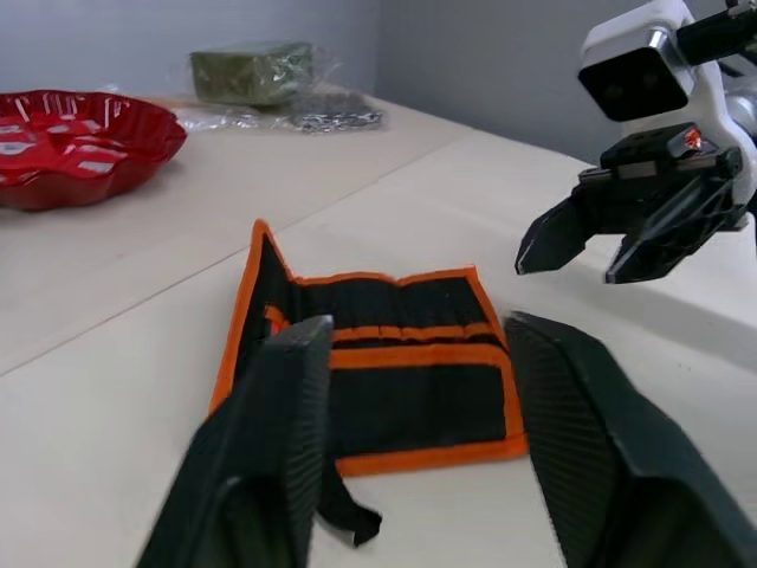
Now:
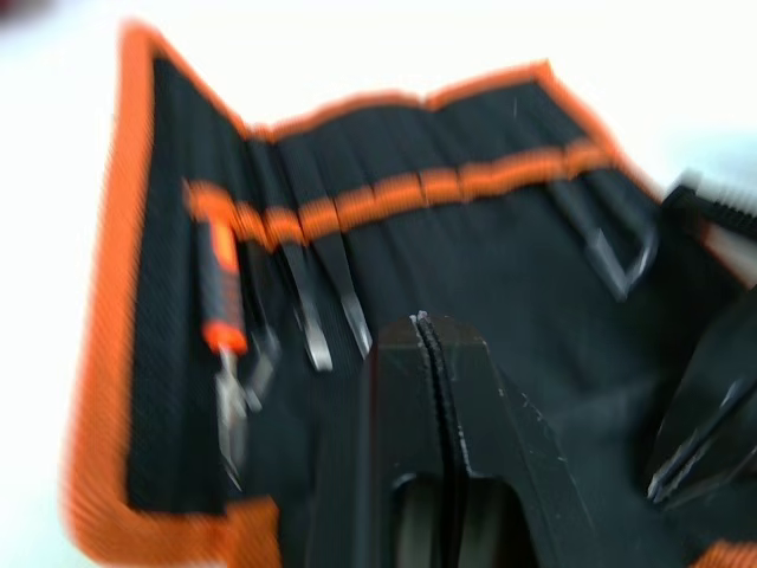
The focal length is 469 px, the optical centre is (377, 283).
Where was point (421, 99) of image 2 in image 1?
[395, 279]
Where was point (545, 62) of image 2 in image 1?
[473, 267]
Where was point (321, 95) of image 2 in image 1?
[332, 266]
